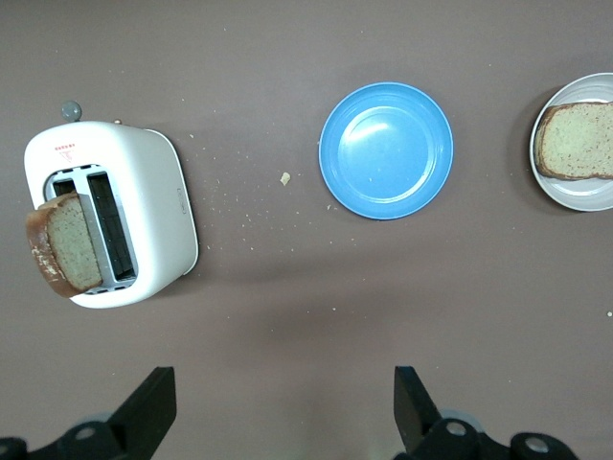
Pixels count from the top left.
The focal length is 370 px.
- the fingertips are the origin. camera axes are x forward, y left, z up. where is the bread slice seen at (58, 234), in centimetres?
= (21.8, 25.0, 6.2)
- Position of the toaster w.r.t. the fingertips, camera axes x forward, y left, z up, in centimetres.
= (25.8, 20.4, 13.8)
